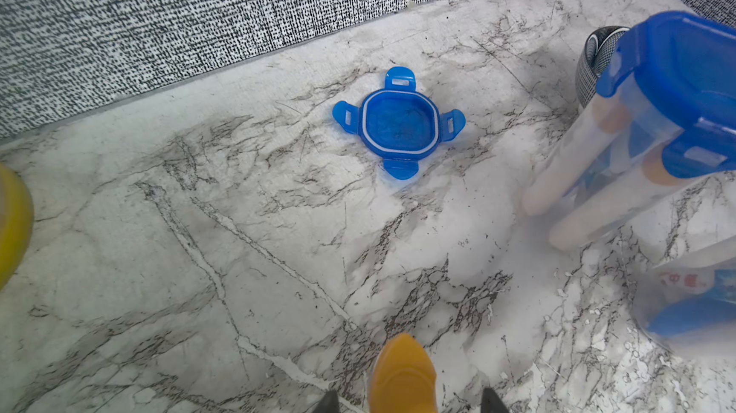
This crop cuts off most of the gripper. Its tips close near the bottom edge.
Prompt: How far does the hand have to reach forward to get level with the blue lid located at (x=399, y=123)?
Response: 23.6 cm ahead.

